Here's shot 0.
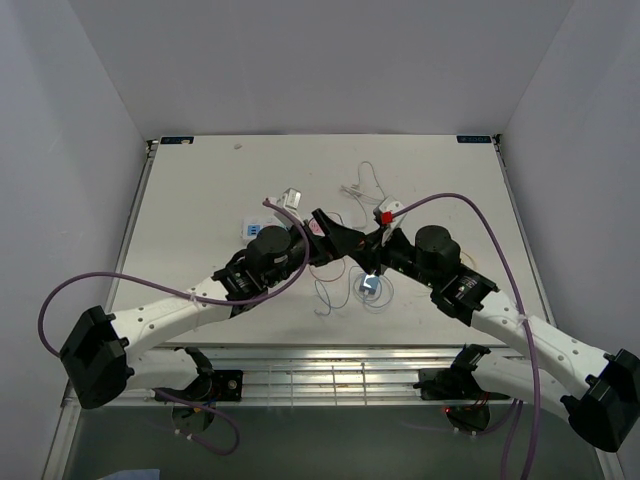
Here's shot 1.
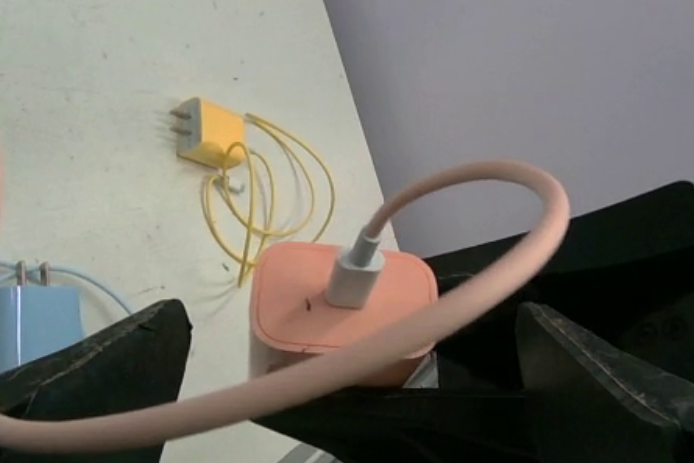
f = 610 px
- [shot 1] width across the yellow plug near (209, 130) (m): 0.050
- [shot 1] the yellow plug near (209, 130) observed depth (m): 0.436
